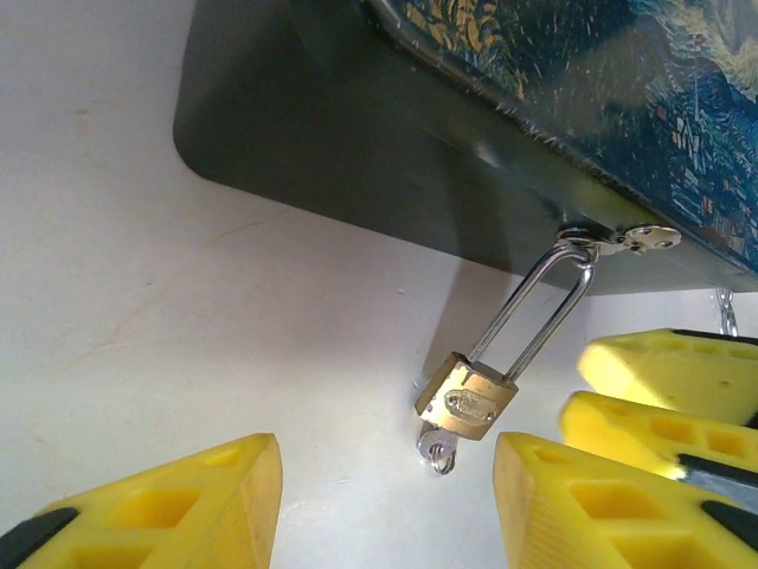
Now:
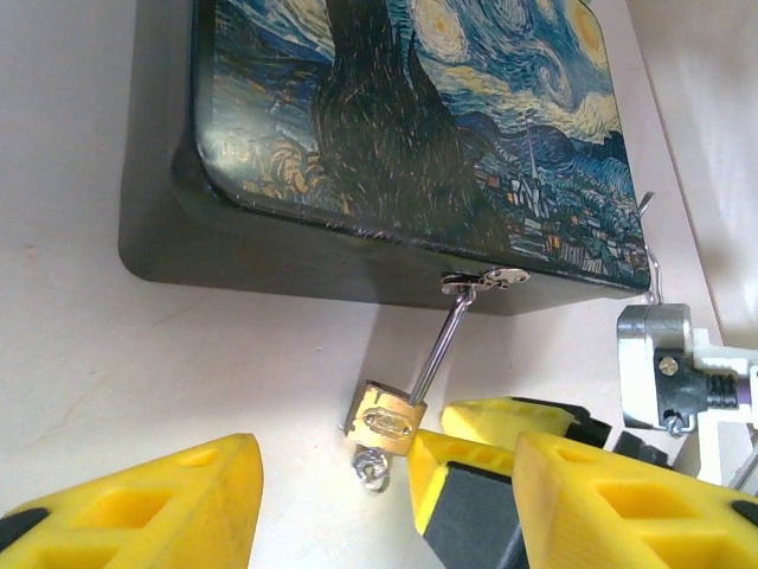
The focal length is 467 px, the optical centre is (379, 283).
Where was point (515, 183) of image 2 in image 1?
[680, 121]
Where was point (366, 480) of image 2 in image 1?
[431, 460]
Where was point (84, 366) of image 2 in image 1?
[137, 272]
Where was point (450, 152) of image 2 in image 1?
[625, 60]
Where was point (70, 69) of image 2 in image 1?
out of view
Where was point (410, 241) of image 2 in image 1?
[581, 160]
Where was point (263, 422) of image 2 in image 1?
[330, 372]
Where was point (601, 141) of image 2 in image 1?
[753, 99]
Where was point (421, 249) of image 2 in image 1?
[587, 174]
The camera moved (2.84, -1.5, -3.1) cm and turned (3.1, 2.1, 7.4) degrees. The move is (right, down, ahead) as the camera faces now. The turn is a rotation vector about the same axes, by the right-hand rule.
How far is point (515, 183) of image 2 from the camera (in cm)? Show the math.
Same point in image 1: (680, 121)
Lens distortion: small
Corrected for the turn = (680, 121) rotated by (-3.1, -2.1, -7.4) degrees = (630, 117)
Disparity in x = 630 − 515 = 115 px
Pixels from centre = 630 − 379 = 251 px
Depth = (focal length × move right − pixels from centre × move ahead) ÷ disparity = (467 × 2.84 − 251 × (-3.1)) ÷ 115 = (1326.28 − (-778.1)) ÷ 115 = 2104.38 ÷ 115 = 18.3 cm
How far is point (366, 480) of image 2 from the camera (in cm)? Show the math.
Same point in image 1: (431, 460)
Lens distortion: small
Corrected for the turn = (431, 460) rotated by (-3.1, -2.1, -7.4) degrees = (439, 481)
Disparity in x = 439 − 366 = 73 px
Pixels from centre = 439 − 379 = 60 px
Depth = (focal length × move right − pixels from centre × move ahead) ÷ disparity = (467 × 2.84 − 60 × (-3.1)) ÷ 73 = (1326.28 − (-186)) ÷ 73 = 1512.28 ÷ 73 = 20.7 cm
